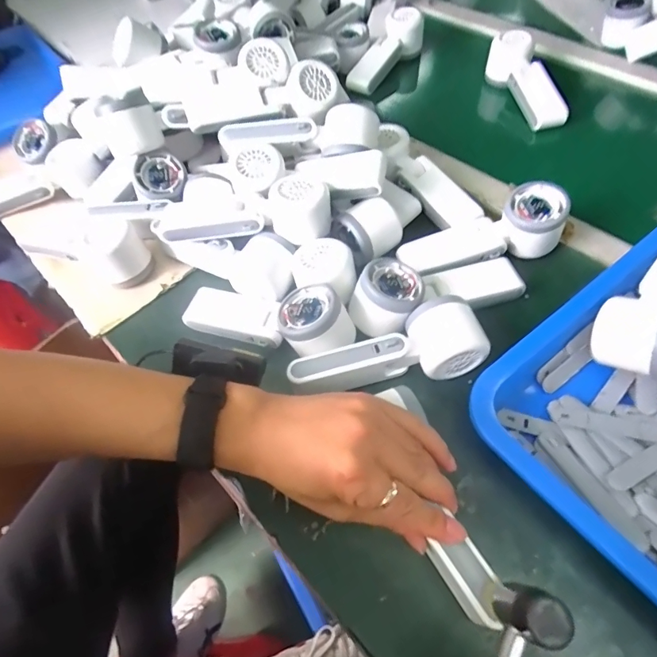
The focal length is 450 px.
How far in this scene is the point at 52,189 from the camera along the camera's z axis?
57.8cm

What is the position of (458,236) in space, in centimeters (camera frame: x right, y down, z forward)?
(13.4, -9.5, 46.1)

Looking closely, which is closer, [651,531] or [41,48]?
[651,531]

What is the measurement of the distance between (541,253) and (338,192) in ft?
0.716

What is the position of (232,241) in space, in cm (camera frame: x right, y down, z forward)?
(-9.7, -8.8, 45.2)

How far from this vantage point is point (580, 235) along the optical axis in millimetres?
479

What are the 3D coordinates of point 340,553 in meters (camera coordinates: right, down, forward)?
(0.008, 0.163, 0.323)

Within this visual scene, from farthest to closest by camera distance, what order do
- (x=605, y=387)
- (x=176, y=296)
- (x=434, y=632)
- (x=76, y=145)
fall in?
1. (x=76, y=145)
2. (x=176, y=296)
3. (x=605, y=387)
4. (x=434, y=632)

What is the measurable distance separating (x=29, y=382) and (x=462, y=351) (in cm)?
30.7

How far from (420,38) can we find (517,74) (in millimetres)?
182

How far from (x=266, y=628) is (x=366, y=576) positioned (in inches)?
31.58

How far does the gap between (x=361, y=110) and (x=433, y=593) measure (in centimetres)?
43.6

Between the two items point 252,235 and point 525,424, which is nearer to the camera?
point 525,424

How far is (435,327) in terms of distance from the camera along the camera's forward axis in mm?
366

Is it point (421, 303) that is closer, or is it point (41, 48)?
point (421, 303)

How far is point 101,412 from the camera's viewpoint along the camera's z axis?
0.942ft

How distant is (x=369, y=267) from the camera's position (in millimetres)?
396

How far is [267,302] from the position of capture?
42.5 centimetres

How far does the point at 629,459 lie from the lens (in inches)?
12.93

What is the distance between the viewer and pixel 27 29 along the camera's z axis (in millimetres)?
864

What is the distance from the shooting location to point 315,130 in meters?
0.477

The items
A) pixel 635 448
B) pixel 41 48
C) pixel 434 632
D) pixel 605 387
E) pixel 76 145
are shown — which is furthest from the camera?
pixel 41 48

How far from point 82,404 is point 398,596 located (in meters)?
0.247
